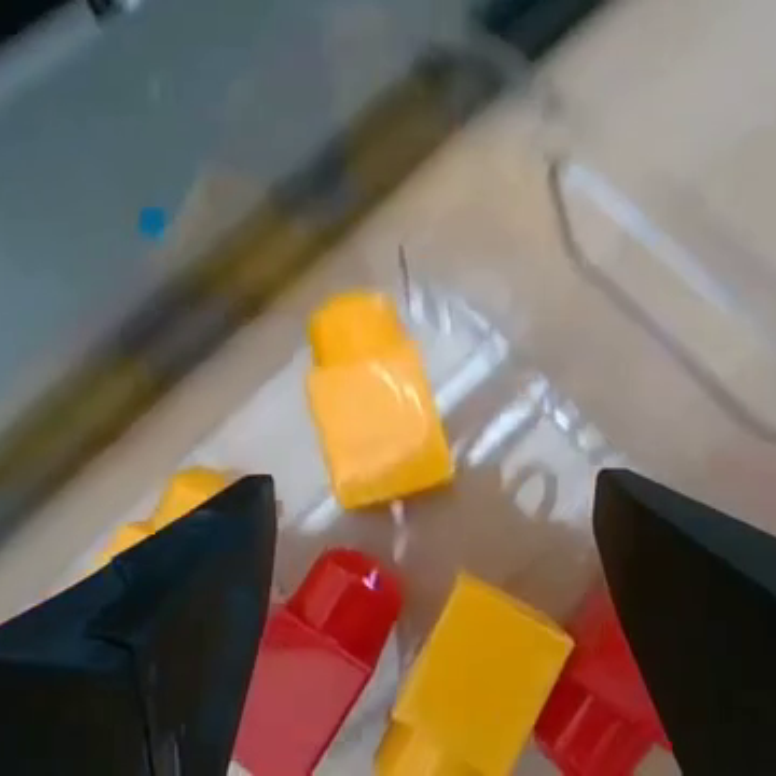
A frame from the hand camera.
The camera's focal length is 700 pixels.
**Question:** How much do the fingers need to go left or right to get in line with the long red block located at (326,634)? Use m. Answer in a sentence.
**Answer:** Compared with the fingertips, the long red block located at (326,634) sits off to the side by 0.021 m to the left.

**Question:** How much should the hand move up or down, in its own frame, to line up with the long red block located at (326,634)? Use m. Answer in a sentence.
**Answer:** In the gripper's own frame, the vertical correction needed to align with the long red block located at (326,634) is 0.063 m down.

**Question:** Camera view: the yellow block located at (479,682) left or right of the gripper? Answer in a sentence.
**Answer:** In the photo, the yellow block located at (479,682) is found to the right of the gripper.

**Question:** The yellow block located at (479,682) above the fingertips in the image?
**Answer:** No.

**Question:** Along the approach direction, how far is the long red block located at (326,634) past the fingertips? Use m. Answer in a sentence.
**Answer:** The along-axis distance from the fingertips to the long red block located at (326,634) works out to 0.050 m.

